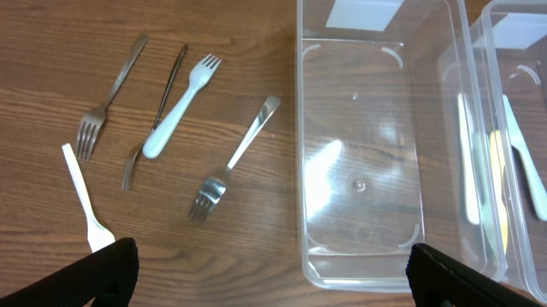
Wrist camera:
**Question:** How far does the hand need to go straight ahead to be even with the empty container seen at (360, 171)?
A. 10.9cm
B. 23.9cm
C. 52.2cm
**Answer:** B

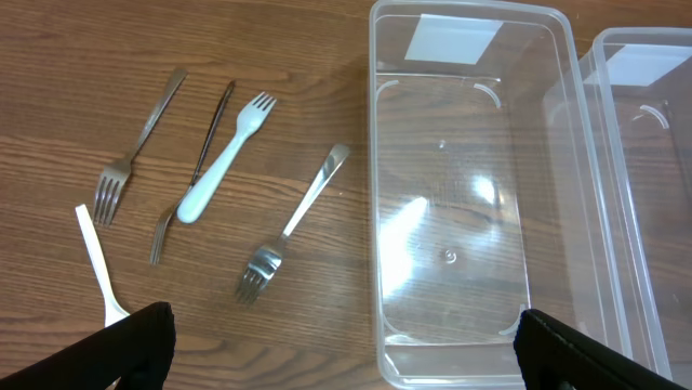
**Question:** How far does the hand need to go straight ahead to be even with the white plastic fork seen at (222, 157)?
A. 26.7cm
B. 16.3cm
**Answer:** A

